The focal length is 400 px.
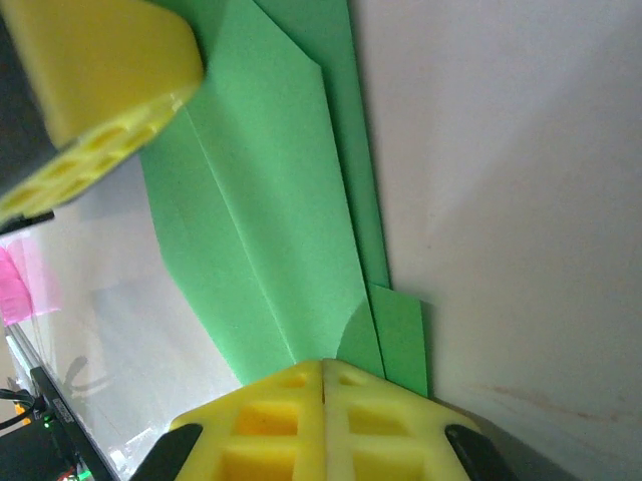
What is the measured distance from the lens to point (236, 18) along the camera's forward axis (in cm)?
8.4

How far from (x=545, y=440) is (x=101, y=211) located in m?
0.184

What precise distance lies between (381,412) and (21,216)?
10.0 centimetres

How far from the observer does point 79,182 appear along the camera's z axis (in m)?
0.106

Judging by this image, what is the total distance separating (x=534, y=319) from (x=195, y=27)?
95 mm

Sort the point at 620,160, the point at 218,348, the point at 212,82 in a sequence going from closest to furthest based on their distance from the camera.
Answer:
the point at 620,160, the point at 212,82, the point at 218,348

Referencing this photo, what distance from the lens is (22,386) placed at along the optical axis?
0.541 metres

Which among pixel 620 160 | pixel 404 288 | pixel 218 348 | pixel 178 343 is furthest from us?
pixel 178 343

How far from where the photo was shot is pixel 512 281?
0.060 m

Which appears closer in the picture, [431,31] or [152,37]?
[431,31]

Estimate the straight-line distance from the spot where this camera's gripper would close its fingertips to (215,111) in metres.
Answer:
0.071

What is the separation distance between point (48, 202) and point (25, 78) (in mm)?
42

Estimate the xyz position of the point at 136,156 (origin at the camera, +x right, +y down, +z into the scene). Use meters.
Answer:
(-0.064, -0.030, 0.139)

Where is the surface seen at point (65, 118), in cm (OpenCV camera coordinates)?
(-4.9, -2.3, 7.5)

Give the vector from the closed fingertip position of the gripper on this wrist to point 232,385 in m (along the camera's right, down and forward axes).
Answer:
(-0.030, 0.015, 0.038)

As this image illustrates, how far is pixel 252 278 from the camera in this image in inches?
4.22

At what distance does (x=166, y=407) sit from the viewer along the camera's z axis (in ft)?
0.598

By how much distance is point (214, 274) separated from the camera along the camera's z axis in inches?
4.74

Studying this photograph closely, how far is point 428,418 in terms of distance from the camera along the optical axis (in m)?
0.066

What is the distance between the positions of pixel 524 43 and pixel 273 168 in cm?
5.3

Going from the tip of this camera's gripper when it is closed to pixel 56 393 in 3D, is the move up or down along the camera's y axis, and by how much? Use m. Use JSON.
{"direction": "down", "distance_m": 0.123}

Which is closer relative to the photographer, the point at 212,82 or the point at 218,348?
the point at 212,82

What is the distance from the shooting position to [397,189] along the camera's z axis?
0.070 metres

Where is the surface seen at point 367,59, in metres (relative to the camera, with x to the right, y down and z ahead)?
(0.008, -0.031, 0.068)

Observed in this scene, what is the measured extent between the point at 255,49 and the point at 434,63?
0.133 feet

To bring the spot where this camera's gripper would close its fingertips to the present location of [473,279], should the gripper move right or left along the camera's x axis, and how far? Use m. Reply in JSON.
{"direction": "right", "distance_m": 0.024}

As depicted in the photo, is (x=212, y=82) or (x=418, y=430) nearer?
(x=418, y=430)
